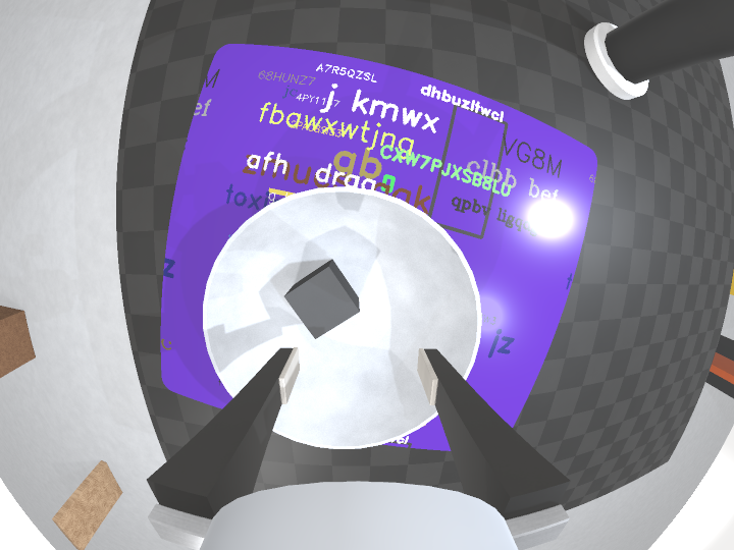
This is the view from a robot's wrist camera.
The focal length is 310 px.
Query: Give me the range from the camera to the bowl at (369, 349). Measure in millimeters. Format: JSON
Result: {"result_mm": 250}
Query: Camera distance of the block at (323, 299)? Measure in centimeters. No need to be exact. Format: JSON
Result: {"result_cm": 20}
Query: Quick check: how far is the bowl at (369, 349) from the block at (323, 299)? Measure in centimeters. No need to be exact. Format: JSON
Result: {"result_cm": 7}
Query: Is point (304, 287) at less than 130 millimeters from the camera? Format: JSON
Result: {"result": false}
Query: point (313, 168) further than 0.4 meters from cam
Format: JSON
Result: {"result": false}
